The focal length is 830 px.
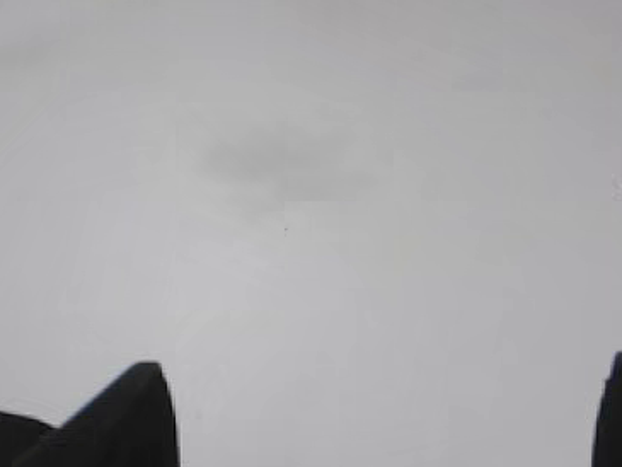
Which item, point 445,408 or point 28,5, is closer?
point 445,408

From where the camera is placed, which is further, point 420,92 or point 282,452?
point 420,92

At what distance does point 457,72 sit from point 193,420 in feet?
0.552

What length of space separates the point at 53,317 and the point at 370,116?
14.2cm

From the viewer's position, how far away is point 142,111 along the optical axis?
1.128 feet

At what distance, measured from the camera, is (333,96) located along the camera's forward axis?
13.25 inches

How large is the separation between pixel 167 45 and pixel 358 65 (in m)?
0.079

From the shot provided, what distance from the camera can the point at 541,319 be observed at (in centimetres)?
29.9

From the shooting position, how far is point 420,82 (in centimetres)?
33.4

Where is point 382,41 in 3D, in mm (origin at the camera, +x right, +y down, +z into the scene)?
(29, -78, 342)

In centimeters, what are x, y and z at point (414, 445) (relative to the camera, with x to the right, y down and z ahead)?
(3.6, 7.5, 29.0)

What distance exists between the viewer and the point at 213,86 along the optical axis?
1.128 feet

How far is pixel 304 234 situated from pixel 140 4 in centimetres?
12.3

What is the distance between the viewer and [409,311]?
0.306 meters

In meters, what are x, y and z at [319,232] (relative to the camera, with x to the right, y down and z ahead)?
(0.003, 0.000, 0.319)

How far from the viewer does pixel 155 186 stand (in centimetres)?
33.3

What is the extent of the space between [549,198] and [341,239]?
0.266ft

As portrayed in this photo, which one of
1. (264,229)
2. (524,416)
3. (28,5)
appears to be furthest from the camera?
(28,5)

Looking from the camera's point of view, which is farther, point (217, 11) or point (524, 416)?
point (217, 11)

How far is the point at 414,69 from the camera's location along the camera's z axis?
13.24 inches

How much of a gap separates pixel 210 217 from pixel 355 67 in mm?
84

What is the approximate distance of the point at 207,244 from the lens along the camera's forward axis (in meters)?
0.323

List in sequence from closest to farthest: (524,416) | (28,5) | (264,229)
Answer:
(524,416) → (264,229) → (28,5)
